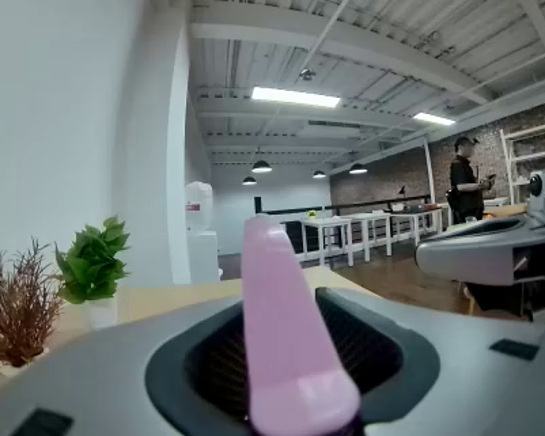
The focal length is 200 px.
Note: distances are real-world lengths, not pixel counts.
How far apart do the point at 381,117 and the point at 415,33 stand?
224.6 centimetres

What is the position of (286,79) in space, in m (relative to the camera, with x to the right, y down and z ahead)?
(0.172, -1.989, 2.539)

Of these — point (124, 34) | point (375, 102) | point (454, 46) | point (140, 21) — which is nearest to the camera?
point (124, 34)

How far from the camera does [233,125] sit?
12.837 ft

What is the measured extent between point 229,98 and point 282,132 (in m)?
1.617

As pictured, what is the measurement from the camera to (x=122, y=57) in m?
0.774

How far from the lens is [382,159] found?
4475 mm

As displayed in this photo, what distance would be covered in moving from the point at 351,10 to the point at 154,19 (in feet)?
5.953

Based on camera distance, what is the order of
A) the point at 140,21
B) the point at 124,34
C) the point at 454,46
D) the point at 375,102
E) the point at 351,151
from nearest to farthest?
1. the point at 124,34
2. the point at 140,21
3. the point at 454,46
4. the point at 375,102
5. the point at 351,151

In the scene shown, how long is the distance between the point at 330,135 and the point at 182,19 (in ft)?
12.371

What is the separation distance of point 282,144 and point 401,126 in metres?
2.849

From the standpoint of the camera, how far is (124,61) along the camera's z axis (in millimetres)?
801

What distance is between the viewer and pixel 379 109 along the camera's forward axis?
11.397 ft

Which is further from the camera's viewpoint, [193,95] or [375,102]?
[375,102]

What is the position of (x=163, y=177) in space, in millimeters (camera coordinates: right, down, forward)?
(-614, -216, 1074)

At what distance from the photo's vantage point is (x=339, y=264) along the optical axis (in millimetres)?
3211

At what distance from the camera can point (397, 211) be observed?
333.9 centimetres

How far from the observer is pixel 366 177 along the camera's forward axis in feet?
15.190

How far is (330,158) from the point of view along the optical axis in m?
4.628

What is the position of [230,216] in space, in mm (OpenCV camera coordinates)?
(-978, -22, 4745)

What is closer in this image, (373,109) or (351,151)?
(373,109)

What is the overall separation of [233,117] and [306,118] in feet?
4.508

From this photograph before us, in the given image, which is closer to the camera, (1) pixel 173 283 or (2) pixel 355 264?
(1) pixel 173 283
